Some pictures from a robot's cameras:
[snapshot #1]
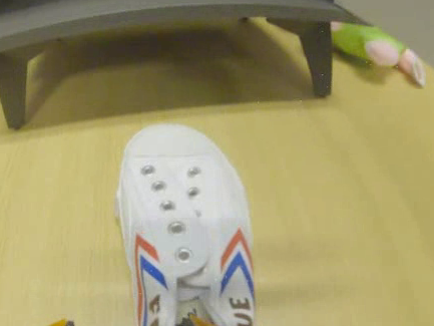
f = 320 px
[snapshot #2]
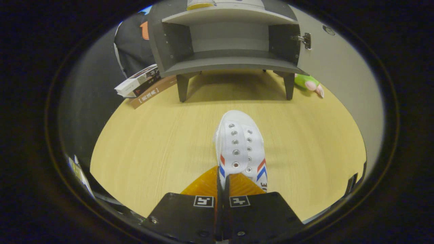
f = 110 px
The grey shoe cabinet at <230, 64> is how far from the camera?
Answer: 0.207 m
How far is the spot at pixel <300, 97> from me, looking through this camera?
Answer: 0.312 m
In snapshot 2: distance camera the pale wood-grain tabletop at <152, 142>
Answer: 0.211 m
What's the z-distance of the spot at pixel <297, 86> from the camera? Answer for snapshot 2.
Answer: 0.362 m
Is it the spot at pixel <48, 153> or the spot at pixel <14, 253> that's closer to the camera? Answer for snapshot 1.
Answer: The spot at pixel <14, 253>
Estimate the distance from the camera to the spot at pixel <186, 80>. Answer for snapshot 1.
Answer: 0.373 m
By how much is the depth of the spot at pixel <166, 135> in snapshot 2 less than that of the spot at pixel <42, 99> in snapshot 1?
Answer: 0.110 m
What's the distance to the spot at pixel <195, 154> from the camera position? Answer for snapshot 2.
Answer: 0.190 m
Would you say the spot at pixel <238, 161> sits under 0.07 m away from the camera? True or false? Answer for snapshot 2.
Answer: False
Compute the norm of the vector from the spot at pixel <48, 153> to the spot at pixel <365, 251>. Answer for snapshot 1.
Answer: 0.289 m
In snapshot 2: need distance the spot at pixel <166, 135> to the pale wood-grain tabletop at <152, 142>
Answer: 0.040 m
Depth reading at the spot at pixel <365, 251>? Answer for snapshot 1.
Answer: 0.218 m
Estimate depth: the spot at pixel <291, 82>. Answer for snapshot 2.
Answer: 0.257 m
